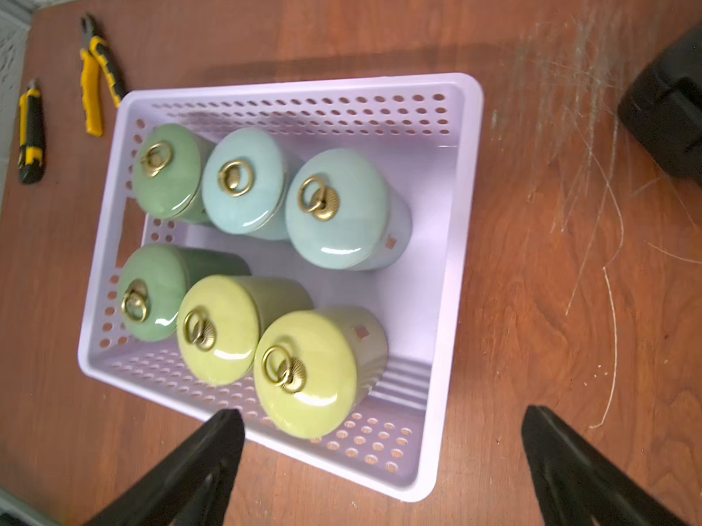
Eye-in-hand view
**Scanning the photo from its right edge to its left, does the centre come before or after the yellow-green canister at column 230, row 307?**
before

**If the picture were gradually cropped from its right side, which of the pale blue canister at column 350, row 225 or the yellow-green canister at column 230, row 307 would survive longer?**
the yellow-green canister

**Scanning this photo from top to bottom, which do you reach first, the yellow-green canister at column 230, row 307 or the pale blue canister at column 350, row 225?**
the pale blue canister

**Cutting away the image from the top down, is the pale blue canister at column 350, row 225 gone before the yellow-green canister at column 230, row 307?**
yes

